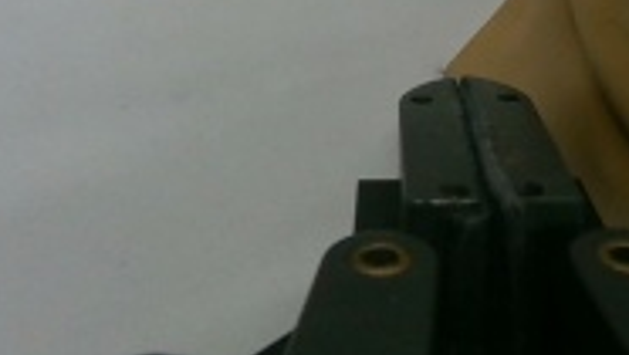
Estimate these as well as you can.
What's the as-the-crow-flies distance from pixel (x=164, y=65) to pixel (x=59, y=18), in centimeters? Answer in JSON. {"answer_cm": 2.4}
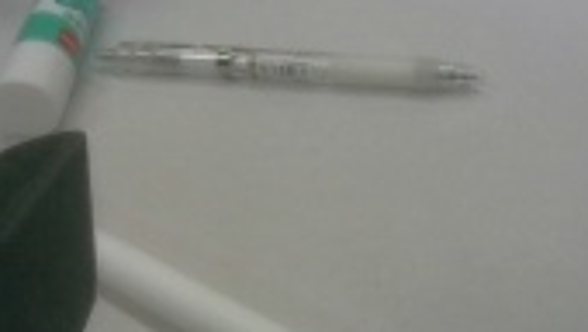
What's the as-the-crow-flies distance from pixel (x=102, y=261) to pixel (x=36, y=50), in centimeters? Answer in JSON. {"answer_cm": 9.7}
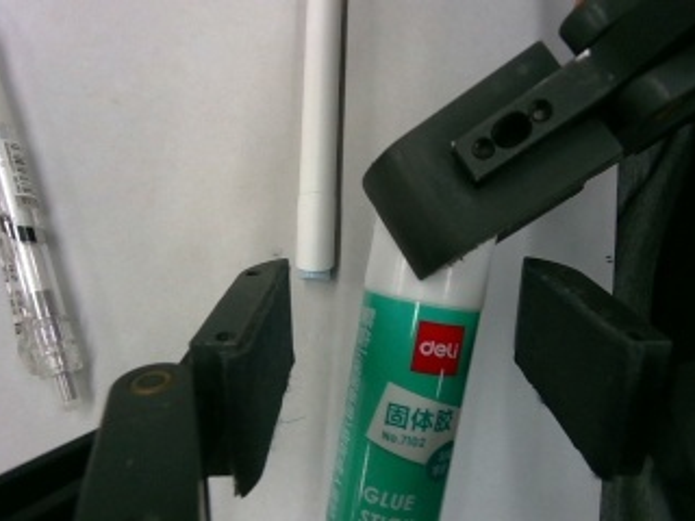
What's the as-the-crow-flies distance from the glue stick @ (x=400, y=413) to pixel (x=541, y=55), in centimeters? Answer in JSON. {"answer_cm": 6.7}
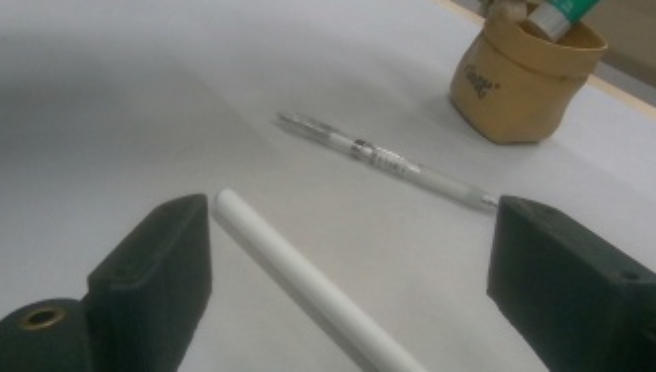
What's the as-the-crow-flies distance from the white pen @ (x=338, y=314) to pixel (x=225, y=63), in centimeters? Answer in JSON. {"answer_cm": 22.2}
